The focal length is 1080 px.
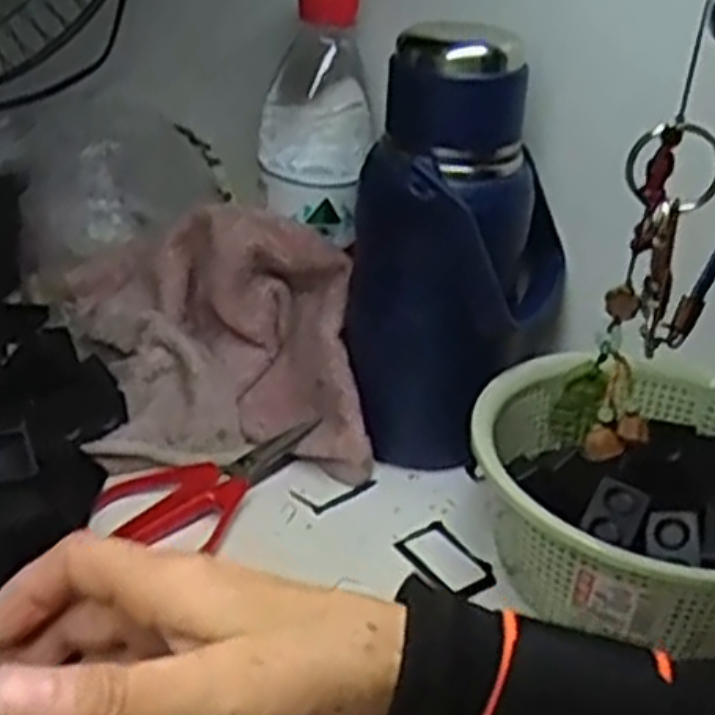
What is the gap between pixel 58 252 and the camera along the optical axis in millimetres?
659

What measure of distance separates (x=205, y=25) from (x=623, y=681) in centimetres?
50.9

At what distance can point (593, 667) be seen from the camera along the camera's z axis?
30.2 centimetres

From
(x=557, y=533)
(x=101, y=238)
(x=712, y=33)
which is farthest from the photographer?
(x=101, y=238)

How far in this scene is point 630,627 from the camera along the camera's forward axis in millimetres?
452

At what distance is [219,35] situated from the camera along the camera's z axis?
0.674m

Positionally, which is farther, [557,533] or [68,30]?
[68,30]

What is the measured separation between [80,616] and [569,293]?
346 mm

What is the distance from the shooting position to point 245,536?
53.4 cm

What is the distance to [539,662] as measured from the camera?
30.3cm

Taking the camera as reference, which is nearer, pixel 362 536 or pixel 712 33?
pixel 712 33

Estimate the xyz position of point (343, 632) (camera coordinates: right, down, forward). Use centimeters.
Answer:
(-0.4, 7.6, 29.7)

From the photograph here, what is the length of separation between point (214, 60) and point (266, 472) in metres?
0.274

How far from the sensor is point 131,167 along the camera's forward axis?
69.9 cm

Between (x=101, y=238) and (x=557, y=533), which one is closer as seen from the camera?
(x=557, y=533)

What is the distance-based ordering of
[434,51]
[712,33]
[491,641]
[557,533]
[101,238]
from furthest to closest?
1. [101,238]
2. [434,51]
3. [557,533]
4. [712,33]
5. [491,641]

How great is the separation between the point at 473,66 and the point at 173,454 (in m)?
0.246

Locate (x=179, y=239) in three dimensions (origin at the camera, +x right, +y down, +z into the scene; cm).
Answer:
(-10.2, -6.7, 62.5)

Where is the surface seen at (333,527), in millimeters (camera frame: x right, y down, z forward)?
(-12, 85, 540)

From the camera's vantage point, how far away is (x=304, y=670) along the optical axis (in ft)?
0.938

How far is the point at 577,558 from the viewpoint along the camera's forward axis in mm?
442

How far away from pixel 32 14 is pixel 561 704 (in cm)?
54.7

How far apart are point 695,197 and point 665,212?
0.012 meters
